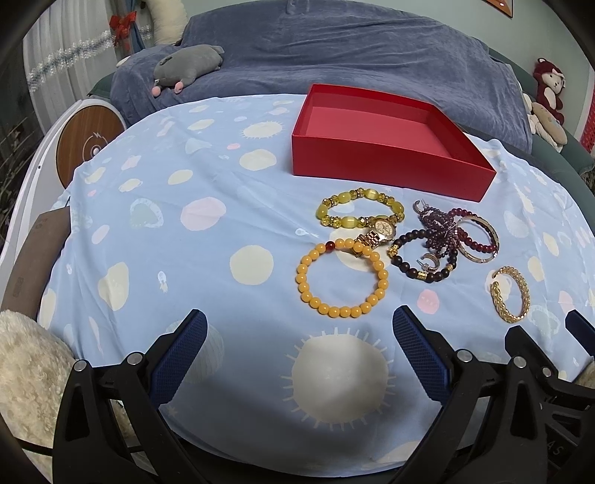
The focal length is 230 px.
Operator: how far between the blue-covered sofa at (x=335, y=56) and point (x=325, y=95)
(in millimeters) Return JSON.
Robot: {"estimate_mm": 897}
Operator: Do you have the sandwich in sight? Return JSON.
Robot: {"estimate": false}
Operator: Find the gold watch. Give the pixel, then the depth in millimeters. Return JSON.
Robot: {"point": [381, 231], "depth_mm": 179}
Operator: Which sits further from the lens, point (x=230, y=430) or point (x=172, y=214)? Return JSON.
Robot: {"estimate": "point (x=172, y=214)"}
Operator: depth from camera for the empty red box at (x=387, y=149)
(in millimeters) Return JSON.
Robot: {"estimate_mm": 197}
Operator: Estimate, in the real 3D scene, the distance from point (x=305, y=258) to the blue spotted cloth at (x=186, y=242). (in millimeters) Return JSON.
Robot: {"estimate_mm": 105}
